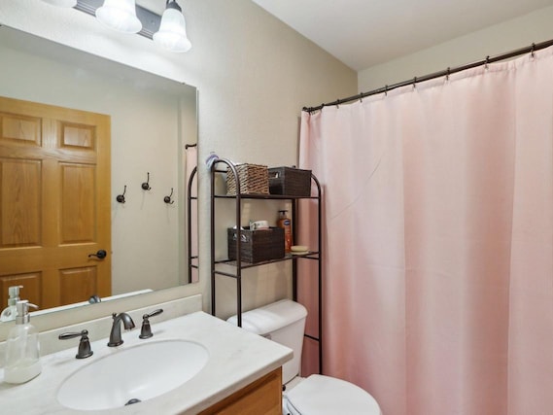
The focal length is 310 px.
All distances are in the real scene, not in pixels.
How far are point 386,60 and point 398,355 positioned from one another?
77.1 inches

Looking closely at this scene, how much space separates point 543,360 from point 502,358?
16 centimetres

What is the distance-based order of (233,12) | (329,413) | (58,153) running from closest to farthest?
(58,153)
(329,413)
(233,12)

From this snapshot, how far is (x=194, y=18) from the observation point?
4.59 feet

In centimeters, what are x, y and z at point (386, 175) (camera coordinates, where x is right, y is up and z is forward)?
(58, 17, 165)

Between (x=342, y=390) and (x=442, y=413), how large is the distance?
509 millimetres

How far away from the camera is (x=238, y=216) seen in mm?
1337

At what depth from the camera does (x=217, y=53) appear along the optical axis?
4.92 ft

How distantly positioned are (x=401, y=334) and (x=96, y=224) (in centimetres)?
150

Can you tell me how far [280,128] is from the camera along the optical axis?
1.83 meters

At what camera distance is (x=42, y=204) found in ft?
3.41

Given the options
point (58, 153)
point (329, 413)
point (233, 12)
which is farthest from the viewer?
point (233, 12)

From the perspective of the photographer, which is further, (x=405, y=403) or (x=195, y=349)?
(x=405, y=403)

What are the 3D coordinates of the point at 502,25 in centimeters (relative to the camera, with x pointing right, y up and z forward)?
(132, 106, 181)

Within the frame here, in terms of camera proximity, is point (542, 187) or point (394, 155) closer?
point (542, 187)

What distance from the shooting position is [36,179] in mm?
1021

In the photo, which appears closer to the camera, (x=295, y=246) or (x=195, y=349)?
(x=195, y=349)

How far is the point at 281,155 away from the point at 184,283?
2.96 feet

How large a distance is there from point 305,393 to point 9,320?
1.19m

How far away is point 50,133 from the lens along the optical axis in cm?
104

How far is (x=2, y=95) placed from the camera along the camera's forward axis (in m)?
0.97

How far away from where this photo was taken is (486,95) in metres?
1.37

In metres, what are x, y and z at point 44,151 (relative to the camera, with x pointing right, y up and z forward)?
(-0.76, 0.18, 1.03)
